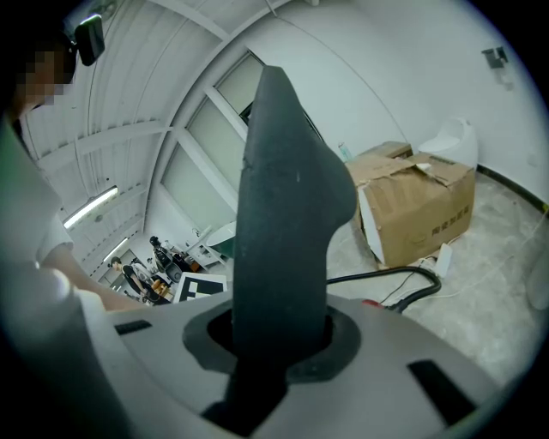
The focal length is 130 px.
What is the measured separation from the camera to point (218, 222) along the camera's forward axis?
2719mm

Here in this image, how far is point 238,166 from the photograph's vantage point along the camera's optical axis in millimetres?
1941

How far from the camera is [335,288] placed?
2.864 ft

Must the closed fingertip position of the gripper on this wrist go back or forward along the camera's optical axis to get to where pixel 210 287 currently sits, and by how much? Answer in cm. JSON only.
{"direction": "forward", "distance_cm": 4.0}

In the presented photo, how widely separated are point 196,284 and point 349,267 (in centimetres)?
109.6

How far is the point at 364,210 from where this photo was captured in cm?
56.6

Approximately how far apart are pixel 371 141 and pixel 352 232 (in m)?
1.069

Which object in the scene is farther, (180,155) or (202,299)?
(180,155)

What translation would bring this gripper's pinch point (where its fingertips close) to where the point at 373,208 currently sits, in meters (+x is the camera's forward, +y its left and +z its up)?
(0.425, -0.473, 0.114)

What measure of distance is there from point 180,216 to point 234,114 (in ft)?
8.827

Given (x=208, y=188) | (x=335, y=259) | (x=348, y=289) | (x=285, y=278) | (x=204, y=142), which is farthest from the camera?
(x=208, y=188)

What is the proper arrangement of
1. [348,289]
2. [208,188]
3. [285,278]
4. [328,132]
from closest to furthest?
[285,278], [348,289], [328,132], [208,188]

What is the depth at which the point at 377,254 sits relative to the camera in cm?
67.5

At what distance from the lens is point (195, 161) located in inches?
76.90

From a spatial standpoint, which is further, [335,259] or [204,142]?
[204,142]

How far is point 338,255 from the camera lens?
1.090 metres

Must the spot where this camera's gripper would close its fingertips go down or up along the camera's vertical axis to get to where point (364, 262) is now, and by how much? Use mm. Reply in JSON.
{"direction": "down", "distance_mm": 272}

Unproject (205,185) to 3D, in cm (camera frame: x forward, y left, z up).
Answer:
(228.1, 137.1, 69.9)

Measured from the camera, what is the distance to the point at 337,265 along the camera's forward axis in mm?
1017

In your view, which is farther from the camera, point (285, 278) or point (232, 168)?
point (232, 168)

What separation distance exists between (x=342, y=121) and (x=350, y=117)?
4.02 inches

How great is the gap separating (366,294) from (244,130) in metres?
2.153

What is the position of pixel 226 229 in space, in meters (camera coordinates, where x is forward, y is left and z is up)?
(2.337, 0.941, -0.148)

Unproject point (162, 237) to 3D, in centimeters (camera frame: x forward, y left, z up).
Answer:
(363.5, 395.3, -57.2)

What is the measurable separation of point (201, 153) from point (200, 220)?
1.629 m

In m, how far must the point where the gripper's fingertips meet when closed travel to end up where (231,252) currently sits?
1.969

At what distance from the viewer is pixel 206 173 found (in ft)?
6.670
